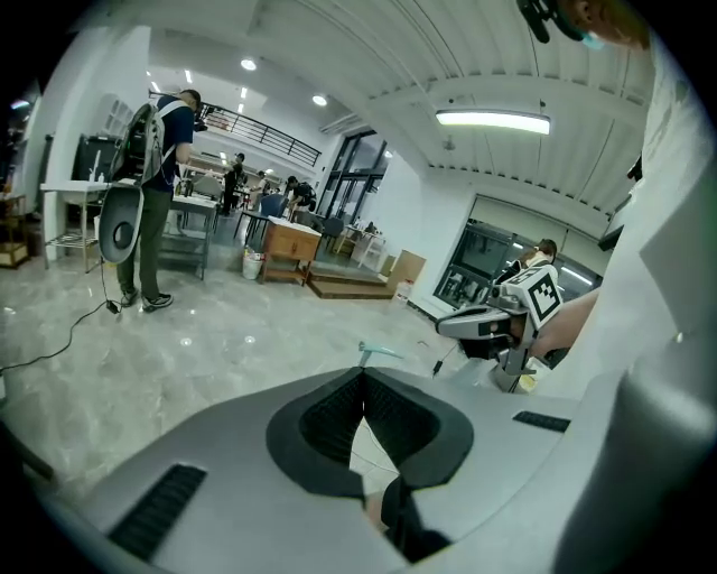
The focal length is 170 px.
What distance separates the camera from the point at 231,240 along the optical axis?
2.001m

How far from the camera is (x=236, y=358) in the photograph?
2.932ft

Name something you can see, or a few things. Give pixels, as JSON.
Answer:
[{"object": "dustpan handle", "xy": [381, 351]}, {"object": "person", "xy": [151, 201]}]

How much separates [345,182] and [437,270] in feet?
15.112

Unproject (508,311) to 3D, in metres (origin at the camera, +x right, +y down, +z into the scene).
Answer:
(0.208, 0.036, 0.195)

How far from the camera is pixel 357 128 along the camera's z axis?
477.1cm

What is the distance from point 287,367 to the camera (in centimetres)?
102.5

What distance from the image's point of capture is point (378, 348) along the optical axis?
0.437 metres

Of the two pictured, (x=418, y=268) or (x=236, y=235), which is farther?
(x=418, y=268)

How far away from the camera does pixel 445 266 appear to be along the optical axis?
121.85 inches

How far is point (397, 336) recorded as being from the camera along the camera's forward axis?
80.09 inches

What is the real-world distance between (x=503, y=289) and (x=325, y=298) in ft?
7.011

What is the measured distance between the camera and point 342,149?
5543mm

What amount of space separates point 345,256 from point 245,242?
8.538 feet

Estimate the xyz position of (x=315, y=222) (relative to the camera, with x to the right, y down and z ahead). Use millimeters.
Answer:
(-776, -1077, 2745)

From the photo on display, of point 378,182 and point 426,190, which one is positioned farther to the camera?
point 378,182

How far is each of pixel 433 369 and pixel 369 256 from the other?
2.852 meters

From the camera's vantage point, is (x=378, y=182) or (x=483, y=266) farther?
(x=378, y=182)
